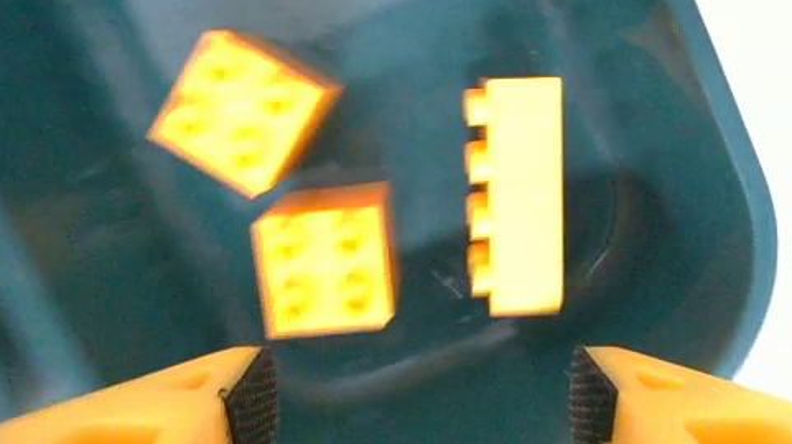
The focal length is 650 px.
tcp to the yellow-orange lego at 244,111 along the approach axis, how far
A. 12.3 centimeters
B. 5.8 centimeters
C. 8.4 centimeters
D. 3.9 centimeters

C

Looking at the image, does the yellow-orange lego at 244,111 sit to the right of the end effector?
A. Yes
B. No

B

